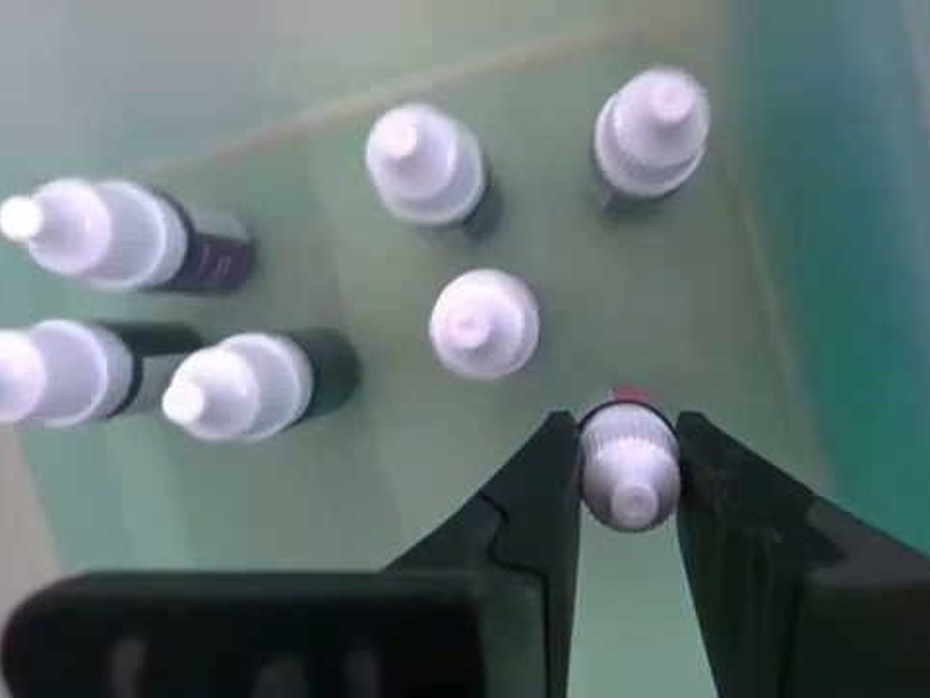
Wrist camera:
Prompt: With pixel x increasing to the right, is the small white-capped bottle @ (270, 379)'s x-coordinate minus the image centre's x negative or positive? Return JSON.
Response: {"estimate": "negative"}

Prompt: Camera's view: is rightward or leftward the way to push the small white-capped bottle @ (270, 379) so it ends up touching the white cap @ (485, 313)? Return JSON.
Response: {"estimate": "rightward"}

